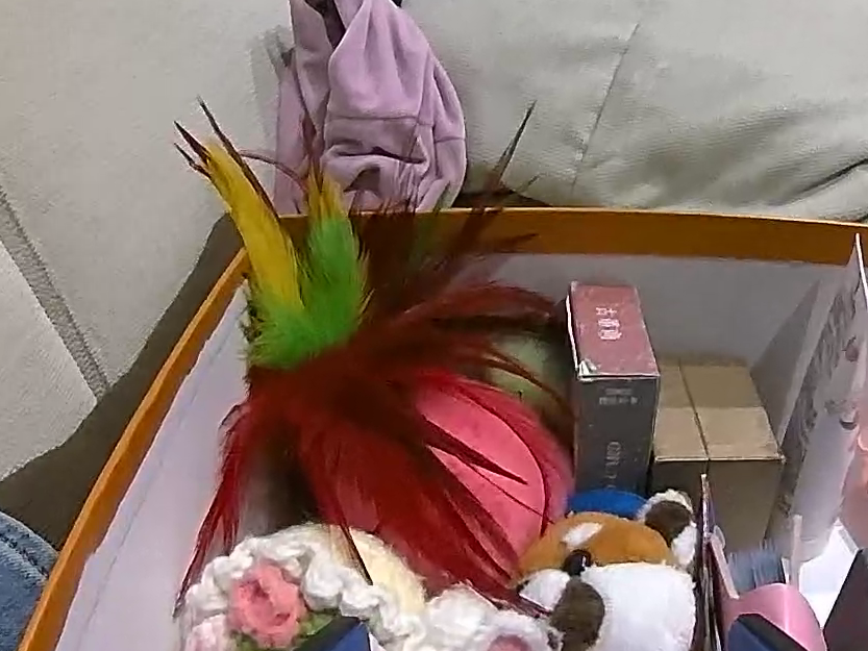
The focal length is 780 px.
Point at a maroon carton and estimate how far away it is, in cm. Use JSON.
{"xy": [611, 385], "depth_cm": 22.1}
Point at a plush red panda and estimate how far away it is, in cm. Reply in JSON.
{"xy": [611, 603], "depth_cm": 18.3}
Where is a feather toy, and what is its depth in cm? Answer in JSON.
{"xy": [363, 374], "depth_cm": 22.9}
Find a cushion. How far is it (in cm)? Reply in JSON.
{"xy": [684, 22], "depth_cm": 47.9}
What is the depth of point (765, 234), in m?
0.252
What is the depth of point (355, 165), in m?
0.455
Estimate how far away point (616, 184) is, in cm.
48.1
